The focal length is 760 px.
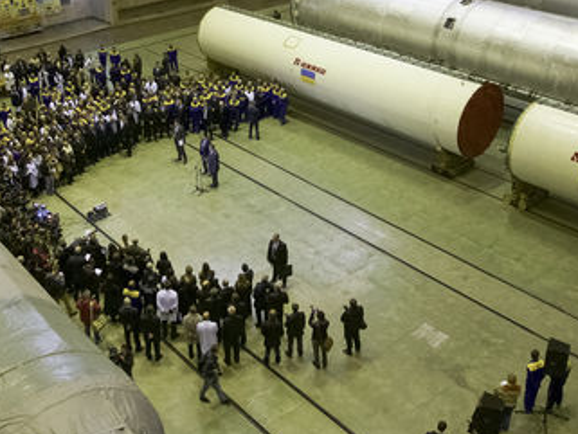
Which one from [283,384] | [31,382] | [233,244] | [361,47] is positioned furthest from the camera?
[361,47]

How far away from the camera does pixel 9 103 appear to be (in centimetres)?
2485

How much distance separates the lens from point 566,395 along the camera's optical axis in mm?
13071

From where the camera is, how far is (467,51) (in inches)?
884

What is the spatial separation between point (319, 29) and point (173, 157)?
8.27m

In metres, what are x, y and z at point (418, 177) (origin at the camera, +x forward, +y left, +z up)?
(20.22, -3.46, 1.07)

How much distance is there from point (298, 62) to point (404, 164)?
14.9ft

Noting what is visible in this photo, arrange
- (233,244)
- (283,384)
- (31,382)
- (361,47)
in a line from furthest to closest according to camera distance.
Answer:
(361,47)
(233,244)
(283,384)
(31,382)

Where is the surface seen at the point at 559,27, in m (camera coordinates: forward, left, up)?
(20.90, -7.54, 5.28)

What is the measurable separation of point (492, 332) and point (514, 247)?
3.27 m

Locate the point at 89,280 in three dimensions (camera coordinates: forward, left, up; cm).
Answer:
(1483, 382, -120)

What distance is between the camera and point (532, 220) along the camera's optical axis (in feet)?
59.6

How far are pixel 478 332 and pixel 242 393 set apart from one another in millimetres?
4624

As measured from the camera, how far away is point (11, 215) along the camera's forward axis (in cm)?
1615

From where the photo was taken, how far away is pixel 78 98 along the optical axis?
71.7ft

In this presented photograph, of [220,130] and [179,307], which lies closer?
[179,307]

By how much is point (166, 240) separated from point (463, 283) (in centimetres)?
667

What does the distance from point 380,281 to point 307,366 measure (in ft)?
9.71

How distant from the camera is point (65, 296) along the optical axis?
14.8 metres

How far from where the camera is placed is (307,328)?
14742 millimetres

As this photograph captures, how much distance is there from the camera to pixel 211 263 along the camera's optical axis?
1657 cm

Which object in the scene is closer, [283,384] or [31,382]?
[31,382]
